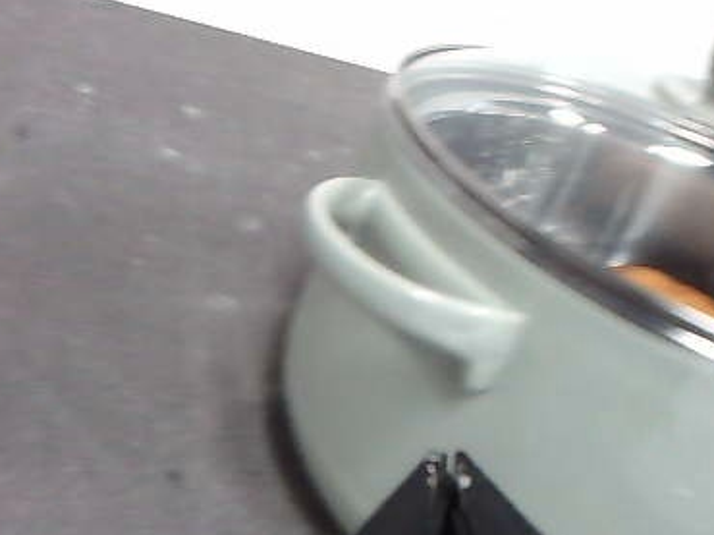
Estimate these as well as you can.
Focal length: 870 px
Prompt: Is the distance from the camera to the surface at (x=93, y=304) greater than the distance to the surface at (x=278, y=196)?
Response: No.

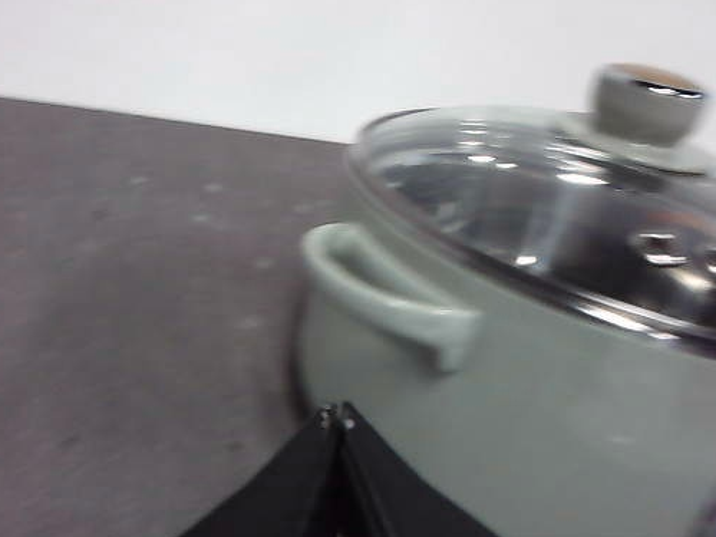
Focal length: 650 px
Prompt: Is the distance from the camera to the surface at (x=642, y=112) greater than the distance to the steamer at pixel (x=541, y=379)?
Response: Yes.

